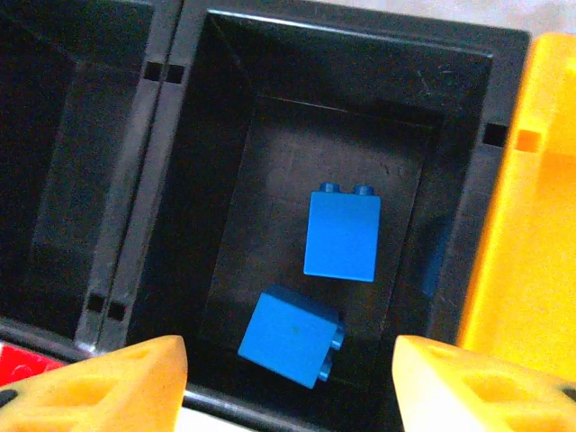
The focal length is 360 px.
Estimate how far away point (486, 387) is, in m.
0.072
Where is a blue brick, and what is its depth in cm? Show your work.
Position in the image: (343, 220)
Edges: (338, 278), (346, 193)
Size in the image = sqrt((346 - 338)^2 + (278 - 193)^2) = 85 px
True size ≈ 3.9 cm
Distance from the camera = focal length * true size / size in the image = 360 * 3.9 / 85 = 16.5 cm
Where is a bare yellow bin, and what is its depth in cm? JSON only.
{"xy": [518, 315], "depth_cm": 17.6}
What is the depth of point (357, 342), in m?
0.189
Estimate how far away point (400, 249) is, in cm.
18.8
